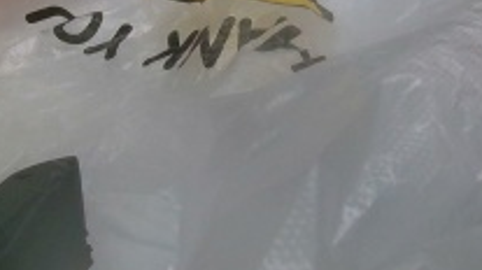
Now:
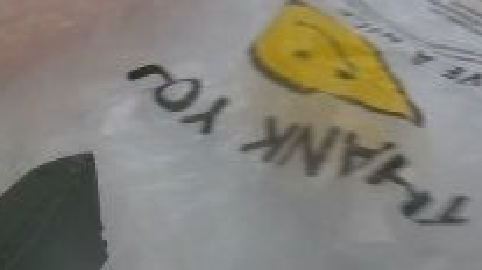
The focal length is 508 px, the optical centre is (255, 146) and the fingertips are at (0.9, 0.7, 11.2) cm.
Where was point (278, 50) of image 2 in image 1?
out of view
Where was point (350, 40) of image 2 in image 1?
out of view
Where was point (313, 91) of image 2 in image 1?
out of view
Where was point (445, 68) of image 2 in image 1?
out of view
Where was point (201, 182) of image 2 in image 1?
[102, 97]
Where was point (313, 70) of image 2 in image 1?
out of view
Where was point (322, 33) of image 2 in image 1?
out of view
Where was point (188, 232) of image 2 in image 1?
[89, 141]
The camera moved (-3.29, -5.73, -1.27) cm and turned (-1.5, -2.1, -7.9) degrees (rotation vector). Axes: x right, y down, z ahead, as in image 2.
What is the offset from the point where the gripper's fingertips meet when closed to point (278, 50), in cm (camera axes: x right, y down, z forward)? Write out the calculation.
Same point in image 1: out of view, so can't triangulate
Depth by eye ≈ 29.5 cm
Right of the camera = (x - centre x) · depth / focal length = (278 - 255) · 29.5 / 508 = 1.3 cm
Down from the camera = (y - centre y) · depth / focal length = (50 - 146) · 29.5 / 508 = -5.6 cm
Offset = (right, down, depth) - fingertips = (1.3, -5.6, 29.5) - (0.9, 0.7, 11.2) = (0.4, -6.3, 18.3) cm
If I closed now, would that point be between the fingertips? no
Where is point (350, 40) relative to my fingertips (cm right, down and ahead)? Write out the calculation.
Same point in image 1: out of view, so can't triangulate
Depth by eye ≈ 30.4 cm
Right of the camera = (x - centre x) · depth / focal length = (350 - 255) · 30.4 / 508 = 5.7 cm
Down from the camera = (y - centre y) · depth / focal length = (40 - 146) · 30.4 / 508 = -6.3 cm
Offset = (right, down, depth) - fingertips = (5.7, -6.3, 30.4) - (0.9, 0.7, 11.2) = (4.8, -7.0, 19.2) cm
If I closed now, would that point be between the fingertips? no
